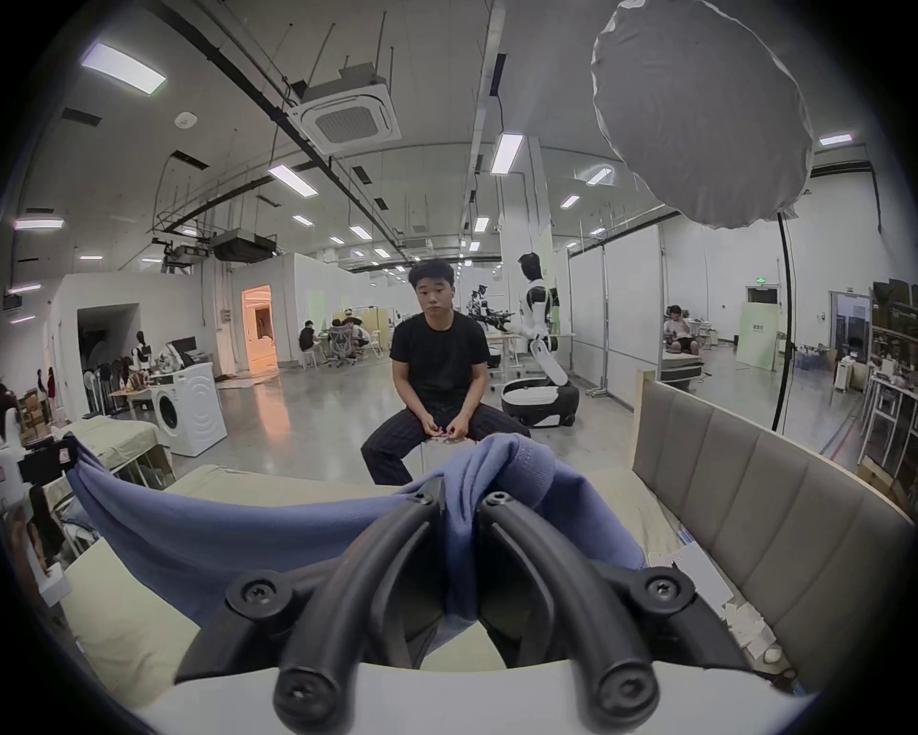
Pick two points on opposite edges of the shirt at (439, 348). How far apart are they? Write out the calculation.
Physical span ≈ 44.9 cm
Edges: (417, 315), (467, 389)
Apparent span = √((467 - 417)² + (389 - 315)²) = 89 px
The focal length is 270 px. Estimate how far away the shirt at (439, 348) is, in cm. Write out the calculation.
Distance = focal length × physical span / apparent span = 270 × 44.9 / 89 = 136.2 cm
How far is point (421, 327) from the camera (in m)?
1.30
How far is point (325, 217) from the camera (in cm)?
583.5
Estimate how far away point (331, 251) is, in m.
6.71
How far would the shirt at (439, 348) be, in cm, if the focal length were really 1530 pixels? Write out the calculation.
Distance = focal length × physical span / apparent span = 1530 × 44.9 / 89 = 771.9 cm
